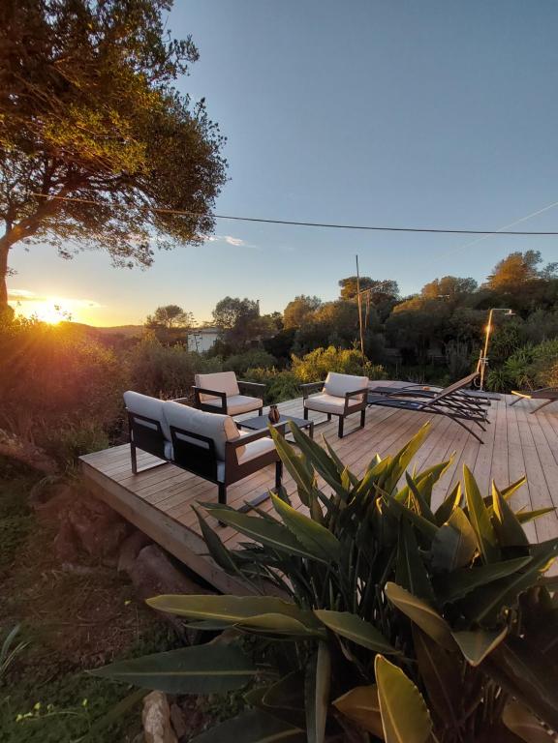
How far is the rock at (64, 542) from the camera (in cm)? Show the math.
Opposite edges: (66, 521), (71, 562)
True size ≈ 38.0 cm
Apparent size = √((71 - 66)² + (562 - 521)²) = 41 px
Focal length ≈ 290 px
Depth = focal length × true size / apparent size = 290 × 38.0 / 41 = 268.8 cm
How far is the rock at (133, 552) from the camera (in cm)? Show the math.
Opposite edges: (142, 533), (117, 570)
True size ≈ 40.4 cm
Apparent size = √((142 - 117)² + (570 - 533)²) = 45 px
Depth = focal length × true size / apparent size = 290 × 40.4 / 45 = 260.4 cm
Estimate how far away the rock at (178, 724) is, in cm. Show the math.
Opposite edges: (174, 703), (183, 741)
True size ≈ 19.5 cm
Apparent size = √((183 - 174)² + (741 - 703)²) = 39 px
Depth = focal length × true size / apparent size = 290 × 19.5 / 39 = 145.0 cm
